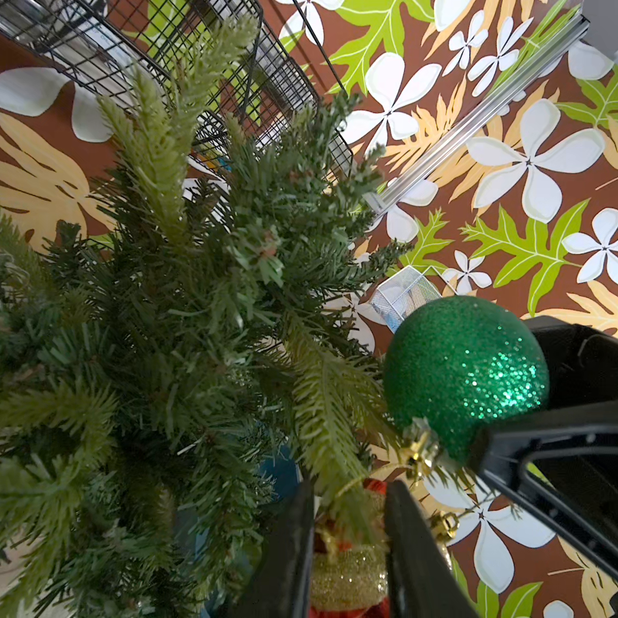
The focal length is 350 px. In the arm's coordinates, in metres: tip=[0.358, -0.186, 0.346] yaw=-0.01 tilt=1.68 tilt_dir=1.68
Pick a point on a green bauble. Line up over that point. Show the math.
Green bauble: at (466, 367)
Spot straight below the gripper: (350, 501)
Offset right in the picture: about 0.003 m
Offset up in the picture: about 0.020 m
Picture right, in the arm's axes = (cos(yaw), sin(yaw)) = (cos(-0.01), sin(-0.01)) = (1.000, -0.010)
Picture up, in the arm's axes = (-sin(yaw), cos(yaw)) = (0.010, 1.000)
Move = offset right * picture right + offset up * picture up = 0.003 * (1.000, -0.010) + 0.020 * (0.010, 1.000) = (0.003, 0.020) m
New position = tip + move = (0.358, -0.186) + (0.003, 0.020) = (0.361, -0.166) m
Distance to move = sqrt(0.003^2 + 0.020^2) = 0.02022 m
Lined up already (within 0.02 m)? 0.02022 >= 0.02, so no
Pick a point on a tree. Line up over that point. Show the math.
Tree: at (157, 353)
Spot straight below the gripper: (350, 501)
Offset right in the picture: about -0.065 m
Offset up in the picture: about 0.056 m
Picture right, in the arm's axes = (cos(yaw), sin(yaw)) = (cos(-0.01), sin(-0.01)) = (1.000, -0.010)
Picture up, in the arm's axes = (-sin(yaw), cos(yaw)) = (0.010, 1.000)
Move = offset right * picture right + offset up * picture up = -0.065 * (1.000, -0.010) + 0.056 * (0.010, 1.000) = (-0.064, 0.057) m
New position = tip + move = (0.358, -0.186) + (-0.064, 0.057) = (0.294, -0.129) m
Distance to move = sqrt((-0.064)^2 + 0.057^2) = 0.086 m
Lined up already (within 0.02 m)? 0.086 >= 0.02, so no
